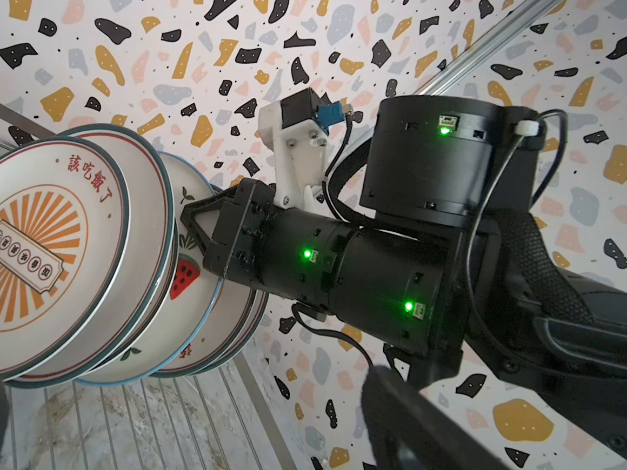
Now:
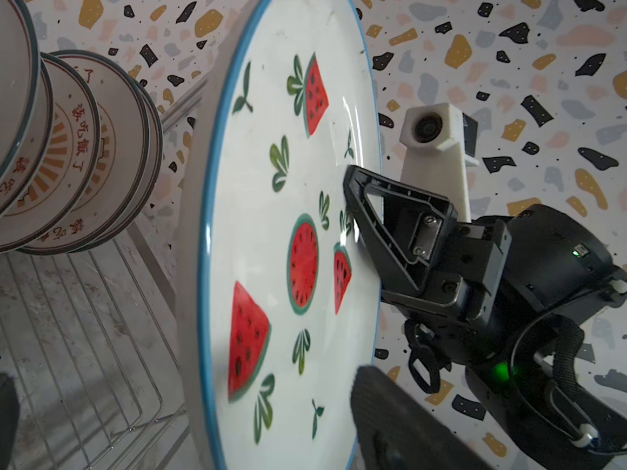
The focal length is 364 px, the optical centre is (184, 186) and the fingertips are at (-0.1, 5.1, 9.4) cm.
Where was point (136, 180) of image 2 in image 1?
[247, 307]
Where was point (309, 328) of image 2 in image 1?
out of view
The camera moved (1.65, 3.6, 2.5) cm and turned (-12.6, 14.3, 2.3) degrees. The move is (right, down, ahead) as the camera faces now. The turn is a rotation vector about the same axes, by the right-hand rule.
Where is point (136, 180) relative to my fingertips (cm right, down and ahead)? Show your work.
In image 1: (247, 307)
Lens distortion: small, but non-square pixels can throw off triangulation
Estimated depth: about 34.1 cm
Right of the camera = (x - centre x) * depth / focal length = (136 - 184) * 34.1 / 364 = -4.5 cm
Down from the camera = (y - centre y) * depth / focal length = (180 - 186) * 34.1 / 364 = -0.6 cm
From the fingertips = (right, down, depth) - fingertips = (-4.5, -0.6, 34.1) - (-0.1, 5.1, 9.4) = (-4.4, -5.7, 24.7) cm
Is that point where the fingertips would close? no
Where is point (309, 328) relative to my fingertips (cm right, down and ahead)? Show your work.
In image 1: out of view, so can't triangulate
Estimated depth: about 16.6 cm
Right of the camera: about 5.7 cm
Down from the camera: about 6.0 cm
From the fingertips = (right, down, depth) - fingertips = (5.7, 6.0, 16.6) - (-0.1, 5.1, 9.4) = (5.8, 0.9, 7.2) cm
Is that point where the fingertips would close? no
